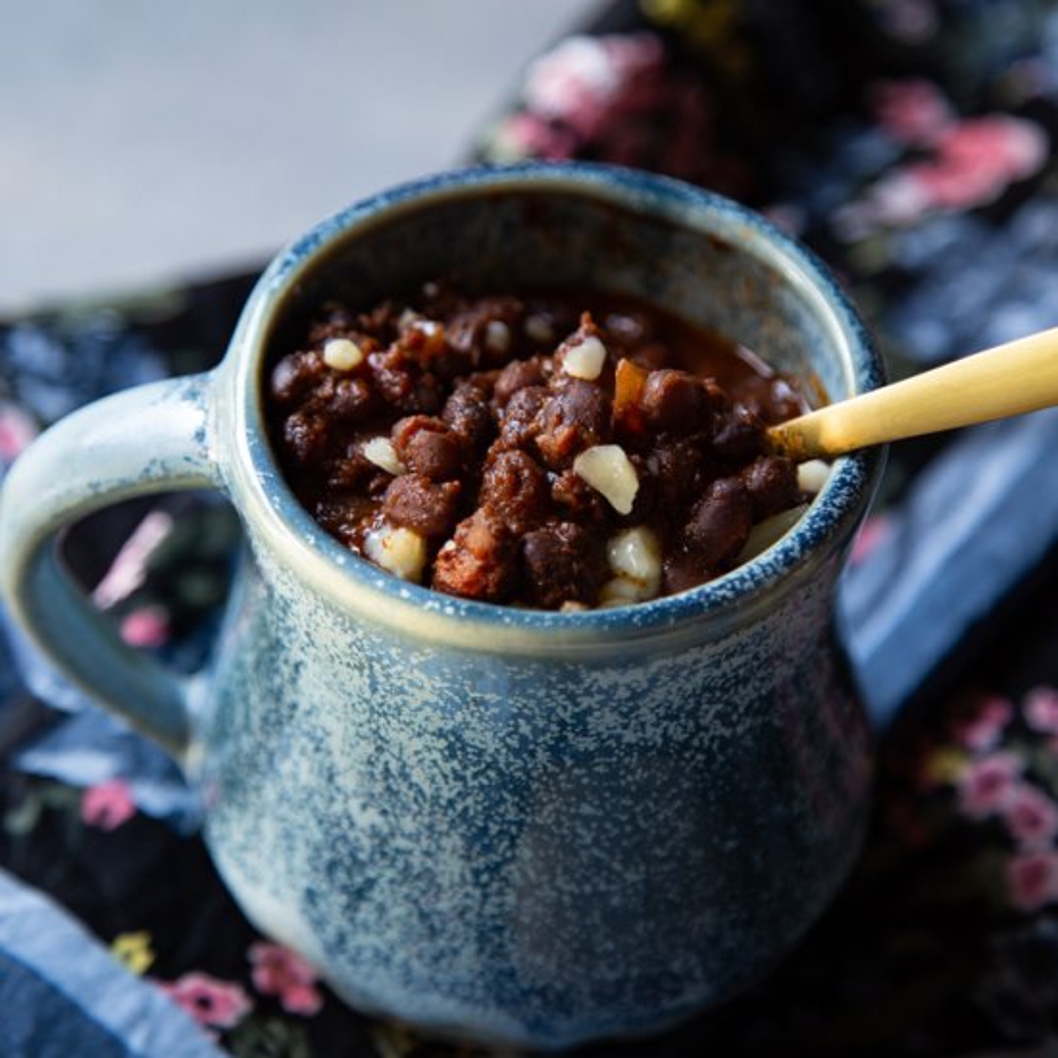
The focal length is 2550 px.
**Edge to edge, how wide is the mug rim seen at x=506, y=618? Roughly is fine.**
87mm

